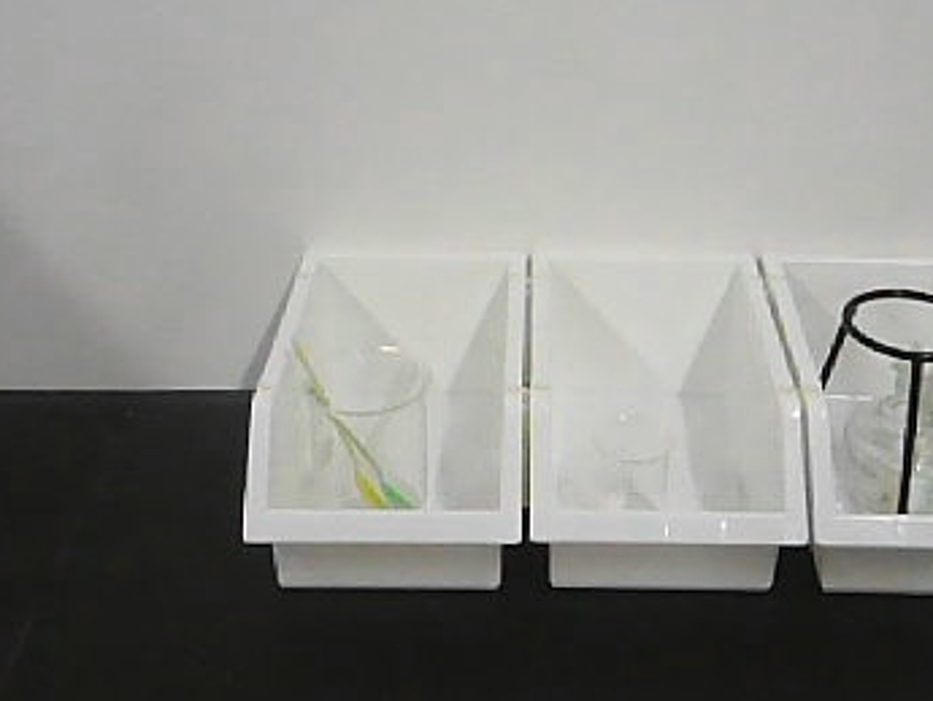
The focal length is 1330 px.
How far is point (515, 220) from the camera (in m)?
0.914
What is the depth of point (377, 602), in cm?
77.0
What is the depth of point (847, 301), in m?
0.907
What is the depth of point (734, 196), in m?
0.901
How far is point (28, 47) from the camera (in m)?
0.868
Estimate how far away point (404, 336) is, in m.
0.936
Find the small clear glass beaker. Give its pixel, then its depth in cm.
(628, 464), 86.7 cm
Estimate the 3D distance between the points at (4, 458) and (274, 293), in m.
0.215
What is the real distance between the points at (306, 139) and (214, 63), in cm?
7.8
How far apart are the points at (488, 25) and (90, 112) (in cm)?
27.1
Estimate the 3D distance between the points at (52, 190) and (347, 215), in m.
0.201
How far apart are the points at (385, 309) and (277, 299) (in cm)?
7.8
